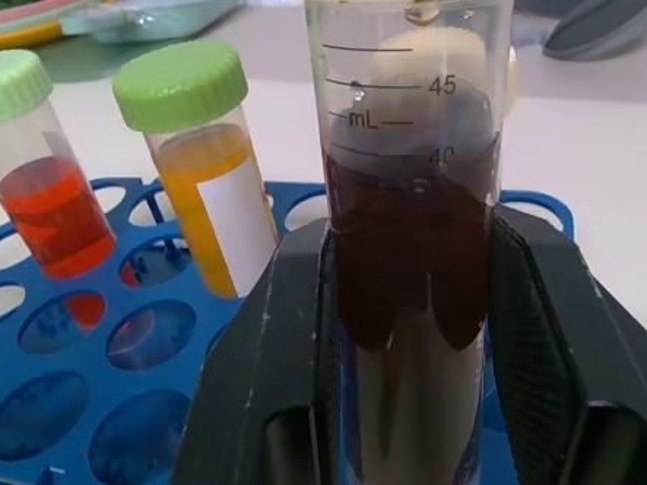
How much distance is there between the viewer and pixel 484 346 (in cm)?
9.5

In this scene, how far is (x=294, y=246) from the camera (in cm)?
8.4

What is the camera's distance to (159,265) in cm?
22.0

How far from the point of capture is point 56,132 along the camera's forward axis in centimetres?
19.1

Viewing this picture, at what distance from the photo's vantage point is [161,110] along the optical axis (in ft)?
0.48

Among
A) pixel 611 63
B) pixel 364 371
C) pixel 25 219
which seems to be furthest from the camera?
pixel 611 63

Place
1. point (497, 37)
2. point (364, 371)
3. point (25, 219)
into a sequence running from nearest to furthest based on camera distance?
point (497, 37) < point (364, 371) < point (25, 219)

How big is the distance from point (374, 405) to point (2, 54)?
170mm

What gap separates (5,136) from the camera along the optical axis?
175 mm

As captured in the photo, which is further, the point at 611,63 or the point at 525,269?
the point at 611,63

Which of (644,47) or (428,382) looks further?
(644,47)

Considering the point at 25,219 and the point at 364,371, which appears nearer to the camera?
the point at 364,371

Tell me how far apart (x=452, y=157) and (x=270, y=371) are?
0.04 meters

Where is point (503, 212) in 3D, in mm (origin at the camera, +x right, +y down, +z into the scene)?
(27, -5, 87)

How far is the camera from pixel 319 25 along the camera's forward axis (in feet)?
0.24

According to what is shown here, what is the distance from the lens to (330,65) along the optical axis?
0.07 meters

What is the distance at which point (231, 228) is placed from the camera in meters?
0.17

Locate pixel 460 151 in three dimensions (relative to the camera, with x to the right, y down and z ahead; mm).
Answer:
(18, -12, 74)

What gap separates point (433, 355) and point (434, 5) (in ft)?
0.17

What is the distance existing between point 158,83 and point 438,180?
9.7cm

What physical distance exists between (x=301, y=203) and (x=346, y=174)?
15.0 centimetres

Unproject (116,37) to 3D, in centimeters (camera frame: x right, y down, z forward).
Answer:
(-20.7, -20.6, 57.1)

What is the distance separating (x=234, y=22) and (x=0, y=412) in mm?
507
